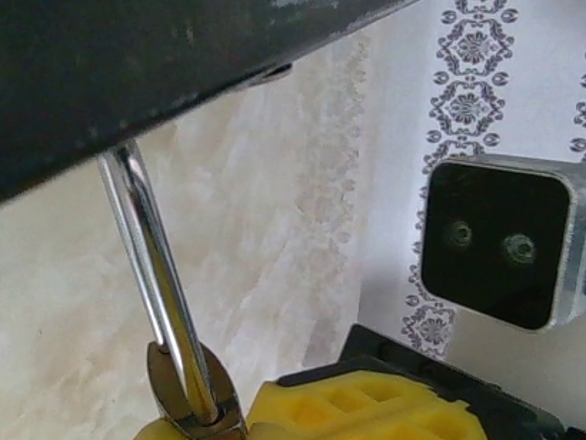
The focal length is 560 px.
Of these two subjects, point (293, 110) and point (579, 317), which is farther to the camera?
point (293, 110)

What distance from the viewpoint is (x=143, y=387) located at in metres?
0.203

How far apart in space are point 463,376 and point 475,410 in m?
0.022

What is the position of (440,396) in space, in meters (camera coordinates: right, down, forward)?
(0.037, 0.044, 0.144)

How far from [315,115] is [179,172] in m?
0.169

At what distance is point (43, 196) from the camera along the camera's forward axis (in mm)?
145

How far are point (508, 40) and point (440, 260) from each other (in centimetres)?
48.8

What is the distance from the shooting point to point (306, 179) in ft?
1.188

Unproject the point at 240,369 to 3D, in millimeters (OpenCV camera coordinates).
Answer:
(-28, 79, 295)

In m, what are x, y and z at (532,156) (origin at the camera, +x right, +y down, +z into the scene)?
(0.234, -0.062, 0.590)

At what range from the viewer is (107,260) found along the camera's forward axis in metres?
0.174

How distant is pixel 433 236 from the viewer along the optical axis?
0.554 feet

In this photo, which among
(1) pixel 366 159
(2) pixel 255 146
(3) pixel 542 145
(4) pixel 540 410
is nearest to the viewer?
(4) pixel 540 410

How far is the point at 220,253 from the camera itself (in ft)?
0.834

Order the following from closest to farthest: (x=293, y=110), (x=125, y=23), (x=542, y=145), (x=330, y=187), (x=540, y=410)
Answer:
(x=125, y=23) < (x=540, y=410) < (x=293, y=110) < (x=330, y=187) < (x=542, y=145)

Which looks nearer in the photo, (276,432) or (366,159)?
(276,432)

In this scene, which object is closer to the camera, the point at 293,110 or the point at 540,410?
the point at 540,410

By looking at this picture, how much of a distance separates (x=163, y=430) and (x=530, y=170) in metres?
0.111

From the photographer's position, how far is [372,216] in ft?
2.108

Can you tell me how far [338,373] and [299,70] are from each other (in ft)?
0.704

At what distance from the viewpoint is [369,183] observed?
546 millimetres

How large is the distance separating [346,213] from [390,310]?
213 millimetres

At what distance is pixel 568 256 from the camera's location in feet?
0.476
